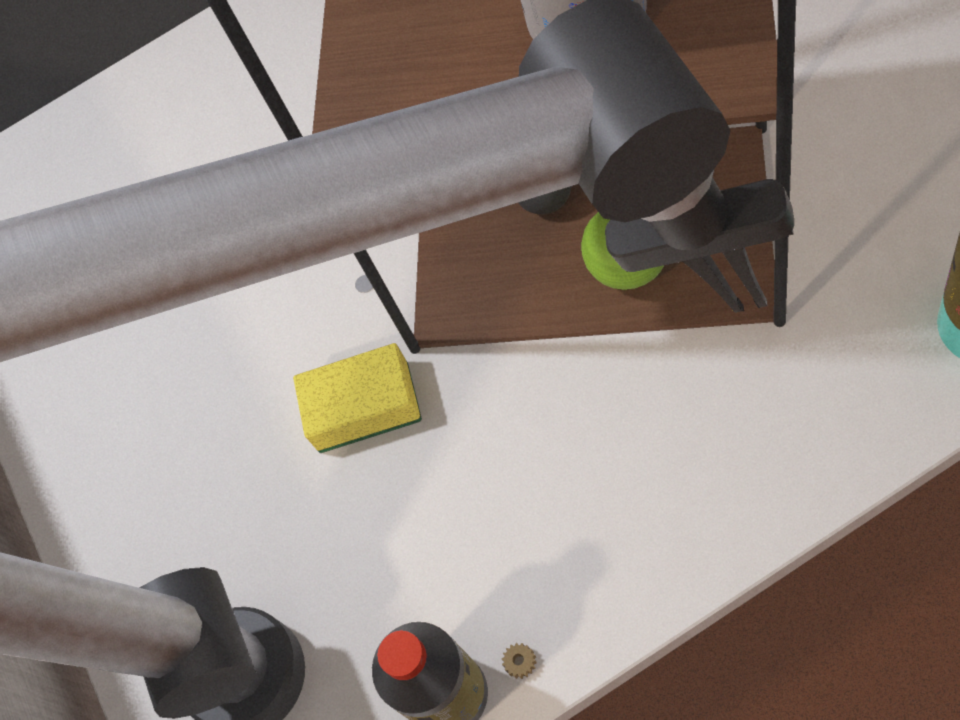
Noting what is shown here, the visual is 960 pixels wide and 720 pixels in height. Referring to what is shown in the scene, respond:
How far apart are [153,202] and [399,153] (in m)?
0.10

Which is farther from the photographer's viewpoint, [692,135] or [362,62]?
[362,62]

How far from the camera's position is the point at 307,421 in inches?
40.18

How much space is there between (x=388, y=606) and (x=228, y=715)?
0.478ft

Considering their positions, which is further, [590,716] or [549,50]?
[590,716]

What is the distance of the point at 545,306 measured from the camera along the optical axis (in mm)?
1058

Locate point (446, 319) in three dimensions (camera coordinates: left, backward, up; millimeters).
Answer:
(29, -1072, 35)

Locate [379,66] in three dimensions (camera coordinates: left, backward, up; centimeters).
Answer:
(6.9, -84.8, 20.2)

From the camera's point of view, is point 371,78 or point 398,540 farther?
point 398,540

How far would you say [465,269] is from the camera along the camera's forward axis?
1.09 m

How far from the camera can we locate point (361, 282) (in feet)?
3.65

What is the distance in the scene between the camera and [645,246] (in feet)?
2.33

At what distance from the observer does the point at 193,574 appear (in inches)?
34.24

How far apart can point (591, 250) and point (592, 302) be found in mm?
58

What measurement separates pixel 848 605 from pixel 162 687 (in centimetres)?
114.0

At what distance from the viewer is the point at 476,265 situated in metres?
1.09

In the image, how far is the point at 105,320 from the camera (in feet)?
1.67
